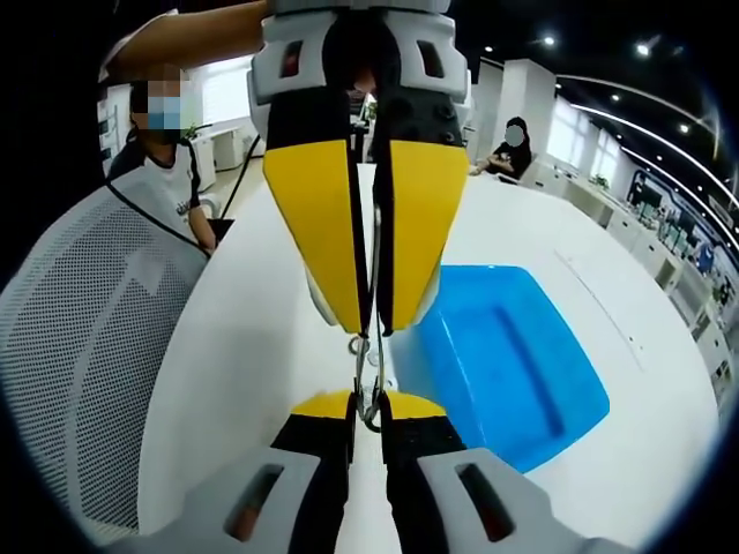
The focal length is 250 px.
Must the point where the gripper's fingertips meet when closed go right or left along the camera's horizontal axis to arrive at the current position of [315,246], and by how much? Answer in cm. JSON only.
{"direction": "left", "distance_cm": 1.7}

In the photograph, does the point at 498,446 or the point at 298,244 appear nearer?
the point at 298,244

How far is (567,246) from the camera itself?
1.324 ft

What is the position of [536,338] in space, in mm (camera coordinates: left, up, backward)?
(-153, -52, -187)

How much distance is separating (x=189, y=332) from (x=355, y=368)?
0.520 feet

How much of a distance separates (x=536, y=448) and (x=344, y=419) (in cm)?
16.1

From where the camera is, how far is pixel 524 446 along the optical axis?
0.412 ft

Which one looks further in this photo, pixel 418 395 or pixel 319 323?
pixel 319 323

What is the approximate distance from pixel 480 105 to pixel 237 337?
4924 mm

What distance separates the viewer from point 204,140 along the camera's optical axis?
2.292m

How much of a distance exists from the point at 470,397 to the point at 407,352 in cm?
8.4

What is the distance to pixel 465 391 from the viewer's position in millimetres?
120

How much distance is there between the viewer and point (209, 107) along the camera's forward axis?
2.876 metres

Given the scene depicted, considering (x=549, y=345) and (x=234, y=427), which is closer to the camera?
(x=234, y=427)

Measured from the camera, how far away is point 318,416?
79mm

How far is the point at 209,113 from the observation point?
9.672ft

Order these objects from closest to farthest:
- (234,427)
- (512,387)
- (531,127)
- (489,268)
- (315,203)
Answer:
(315,203), (234,427), (512,387), (489,268), (531,127)

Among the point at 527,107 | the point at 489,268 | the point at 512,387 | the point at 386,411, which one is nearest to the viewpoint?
the point at 386,411

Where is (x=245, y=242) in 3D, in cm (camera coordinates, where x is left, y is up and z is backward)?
(17.3, 5.4, -29.9)

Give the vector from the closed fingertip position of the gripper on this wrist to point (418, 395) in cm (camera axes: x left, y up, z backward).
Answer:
(-3.0, -2.2, -4.0)

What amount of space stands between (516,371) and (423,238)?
0.631 feet

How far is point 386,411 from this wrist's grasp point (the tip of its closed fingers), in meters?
0.038

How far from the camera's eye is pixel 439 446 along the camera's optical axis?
6.1 cm

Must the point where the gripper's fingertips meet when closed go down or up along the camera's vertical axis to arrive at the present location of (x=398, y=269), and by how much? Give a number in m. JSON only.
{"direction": "up", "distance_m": 0.065}

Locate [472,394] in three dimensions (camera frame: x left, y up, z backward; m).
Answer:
(-0.077, -0.086, -0.164)

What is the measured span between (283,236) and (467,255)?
255 mm

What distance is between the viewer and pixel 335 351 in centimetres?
19.0
